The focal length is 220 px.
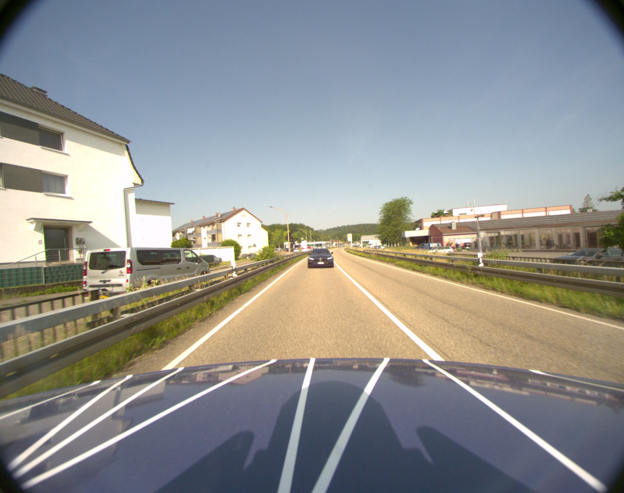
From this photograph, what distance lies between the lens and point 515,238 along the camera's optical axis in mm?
39768

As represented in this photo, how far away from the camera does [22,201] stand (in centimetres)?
1229

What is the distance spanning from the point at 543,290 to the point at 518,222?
179 feet

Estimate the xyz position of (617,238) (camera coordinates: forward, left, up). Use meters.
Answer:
(10.86, -15.08, 0.52)

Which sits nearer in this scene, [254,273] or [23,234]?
[254,273]

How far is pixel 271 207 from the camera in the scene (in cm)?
2603

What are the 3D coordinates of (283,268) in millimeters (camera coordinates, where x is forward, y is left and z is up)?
(15813, 2161, -1374)

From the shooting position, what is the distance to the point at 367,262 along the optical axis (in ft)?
66.8

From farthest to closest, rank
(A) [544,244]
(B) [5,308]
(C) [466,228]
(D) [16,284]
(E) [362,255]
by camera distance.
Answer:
1. (C) [466,228]
2. (A) [544,244]
3. (E) [362,255]
4. (D) [16,284]
5. (B) [5,308]

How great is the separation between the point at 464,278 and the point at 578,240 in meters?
48.6

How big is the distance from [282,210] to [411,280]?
62.1ft

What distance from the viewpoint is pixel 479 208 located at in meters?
70.3

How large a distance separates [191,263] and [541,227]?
192 feet

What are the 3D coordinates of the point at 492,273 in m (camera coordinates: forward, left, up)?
(7.33, -6.01, -0.81)

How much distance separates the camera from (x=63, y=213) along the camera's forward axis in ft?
45.1

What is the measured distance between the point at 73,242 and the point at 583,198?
97.1 meters

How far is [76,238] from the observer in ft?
46.8

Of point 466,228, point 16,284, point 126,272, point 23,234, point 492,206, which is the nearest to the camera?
point 126,272

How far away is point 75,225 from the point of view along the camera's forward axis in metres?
14.1

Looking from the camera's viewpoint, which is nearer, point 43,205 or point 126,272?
point 126,272

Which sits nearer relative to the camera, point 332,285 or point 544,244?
point 332,285

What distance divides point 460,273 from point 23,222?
74.5 feet

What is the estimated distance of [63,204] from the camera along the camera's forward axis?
542 inches
